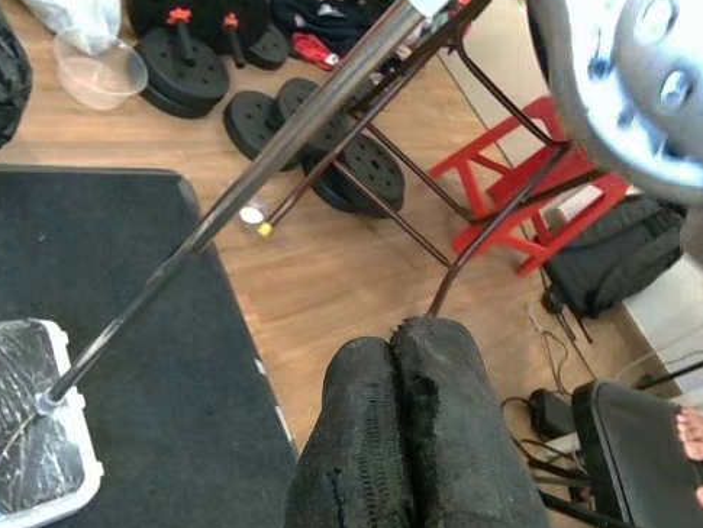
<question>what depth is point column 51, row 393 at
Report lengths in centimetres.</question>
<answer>66.0</answer>
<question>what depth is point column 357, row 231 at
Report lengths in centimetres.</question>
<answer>133.9</answer>
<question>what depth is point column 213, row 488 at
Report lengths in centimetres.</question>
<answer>83.1</answer>
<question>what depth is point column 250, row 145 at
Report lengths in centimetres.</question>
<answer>120.1</answer>
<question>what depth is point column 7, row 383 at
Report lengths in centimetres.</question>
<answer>66.2</answer>
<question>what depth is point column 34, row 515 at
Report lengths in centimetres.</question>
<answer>64.3</answer>
